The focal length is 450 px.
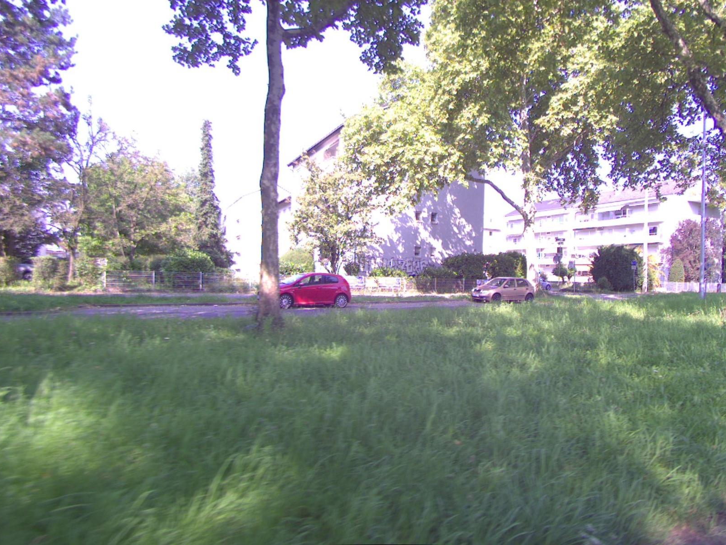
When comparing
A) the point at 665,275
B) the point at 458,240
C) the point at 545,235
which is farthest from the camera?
the point at 545,235

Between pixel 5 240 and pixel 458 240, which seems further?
pixel 458 240

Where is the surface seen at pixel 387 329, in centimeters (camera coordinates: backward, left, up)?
(-754, -43, -94)

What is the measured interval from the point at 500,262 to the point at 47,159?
94.9ft

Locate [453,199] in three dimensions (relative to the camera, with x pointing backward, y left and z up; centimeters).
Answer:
(-3754, -771, 598)

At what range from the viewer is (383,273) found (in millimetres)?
28848

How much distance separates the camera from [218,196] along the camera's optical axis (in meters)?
48.2

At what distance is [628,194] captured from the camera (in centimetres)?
6334

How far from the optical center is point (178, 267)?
2341cm

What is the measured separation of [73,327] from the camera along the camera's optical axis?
5998 millimetres

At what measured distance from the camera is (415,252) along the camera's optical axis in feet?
119

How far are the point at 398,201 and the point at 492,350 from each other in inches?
759

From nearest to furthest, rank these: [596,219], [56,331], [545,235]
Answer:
[56,331] → [596,219] → [545,235]

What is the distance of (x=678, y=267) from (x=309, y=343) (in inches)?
2250

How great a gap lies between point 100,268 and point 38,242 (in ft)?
23.6

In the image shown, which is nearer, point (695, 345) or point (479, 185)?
point (695, 345)

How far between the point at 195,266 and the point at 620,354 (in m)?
21.6

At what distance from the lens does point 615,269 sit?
40.9 metres

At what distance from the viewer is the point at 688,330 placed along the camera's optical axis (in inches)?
297

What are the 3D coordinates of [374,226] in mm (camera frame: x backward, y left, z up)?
(-34441, -895, 3384)

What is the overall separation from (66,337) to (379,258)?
95.5 ft

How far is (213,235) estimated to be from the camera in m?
47.1

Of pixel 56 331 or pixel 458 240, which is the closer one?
pixel 56 331
